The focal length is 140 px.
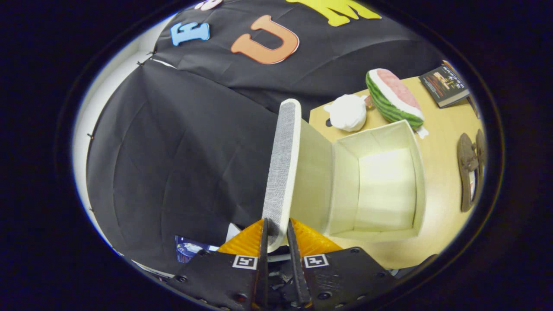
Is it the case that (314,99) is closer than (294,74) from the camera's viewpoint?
No

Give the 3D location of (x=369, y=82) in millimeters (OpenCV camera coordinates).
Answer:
(314, -309, 342)

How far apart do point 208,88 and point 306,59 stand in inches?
24.41

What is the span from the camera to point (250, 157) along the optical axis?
37.11 inches

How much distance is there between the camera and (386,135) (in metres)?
0.267

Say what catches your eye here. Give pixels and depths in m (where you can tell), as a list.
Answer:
- cream storage box (417,181)
- white plush (347,113): 0.436 m
- wooden table (440,142)
- watermelon-slice plush (393,97)
- dark book (445,85)

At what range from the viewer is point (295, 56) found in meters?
0.504

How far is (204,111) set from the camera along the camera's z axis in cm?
73.9

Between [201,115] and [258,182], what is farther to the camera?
[258,182]

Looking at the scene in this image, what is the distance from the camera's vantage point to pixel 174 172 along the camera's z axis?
2.302 feet

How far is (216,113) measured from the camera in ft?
2.551

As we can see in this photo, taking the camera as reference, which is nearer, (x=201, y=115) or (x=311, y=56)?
(x=311, y=56)

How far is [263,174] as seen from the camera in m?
1.008

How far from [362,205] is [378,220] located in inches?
3.12

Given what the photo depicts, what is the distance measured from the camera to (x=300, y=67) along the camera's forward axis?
56.7 centimetres

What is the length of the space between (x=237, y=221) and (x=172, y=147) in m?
0.810

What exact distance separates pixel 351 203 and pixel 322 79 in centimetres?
69.2

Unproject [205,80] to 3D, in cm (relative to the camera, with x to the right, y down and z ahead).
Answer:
(-48.9, -58.4, 66.6)
